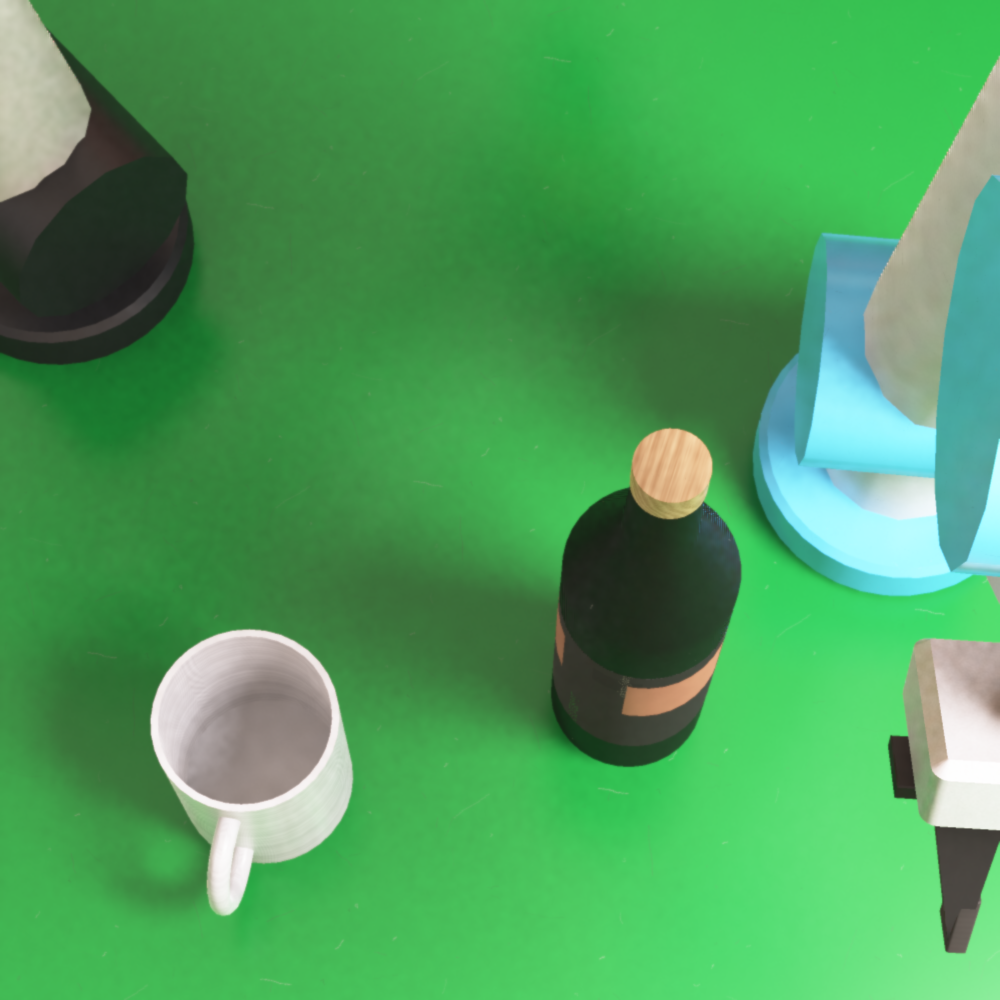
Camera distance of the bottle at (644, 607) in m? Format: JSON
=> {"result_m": 0.915}
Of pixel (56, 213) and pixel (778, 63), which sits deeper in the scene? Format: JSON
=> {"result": "pixel (778, 63)"}
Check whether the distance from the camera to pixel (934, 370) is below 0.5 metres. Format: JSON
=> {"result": false}
